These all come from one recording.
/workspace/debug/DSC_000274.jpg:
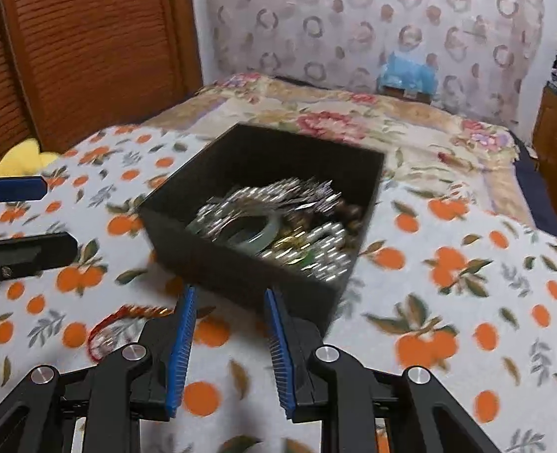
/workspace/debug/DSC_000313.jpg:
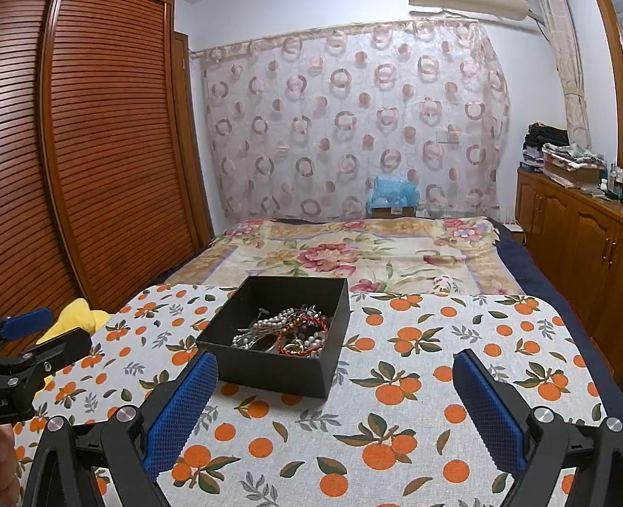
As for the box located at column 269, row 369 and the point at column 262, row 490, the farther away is the box located at column 269, row 369.
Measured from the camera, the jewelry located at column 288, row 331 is 0.308 metres away.
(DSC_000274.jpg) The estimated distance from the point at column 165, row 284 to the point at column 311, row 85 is 1.357 metres.
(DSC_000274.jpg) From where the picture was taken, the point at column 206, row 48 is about 1.989 metres away.
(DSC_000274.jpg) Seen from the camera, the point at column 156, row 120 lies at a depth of 0.950 metres.
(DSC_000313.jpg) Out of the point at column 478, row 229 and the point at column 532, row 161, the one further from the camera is the point at column 532, row 161.
